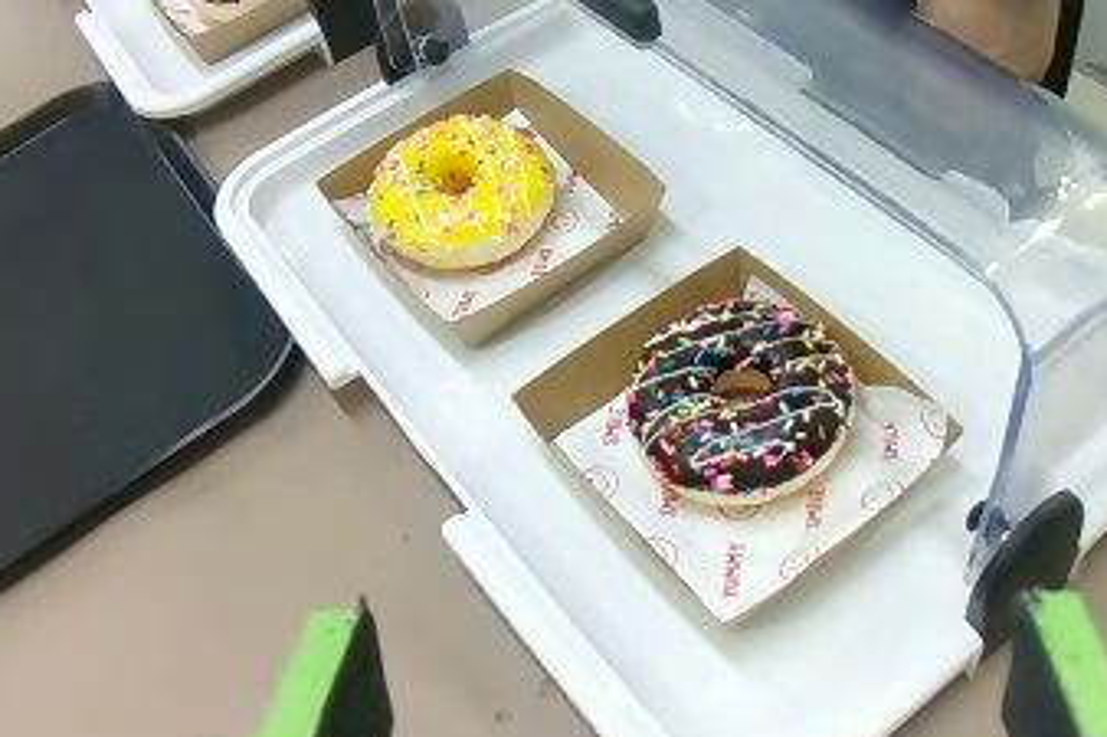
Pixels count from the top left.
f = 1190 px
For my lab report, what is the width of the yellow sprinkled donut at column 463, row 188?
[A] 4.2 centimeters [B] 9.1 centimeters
[B]

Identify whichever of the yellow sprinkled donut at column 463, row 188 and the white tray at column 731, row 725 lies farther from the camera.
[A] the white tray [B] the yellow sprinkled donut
[B]

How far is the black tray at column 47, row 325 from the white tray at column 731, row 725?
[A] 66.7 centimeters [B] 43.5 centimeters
[B]

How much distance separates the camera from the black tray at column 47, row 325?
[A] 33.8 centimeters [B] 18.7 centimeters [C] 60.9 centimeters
[C]

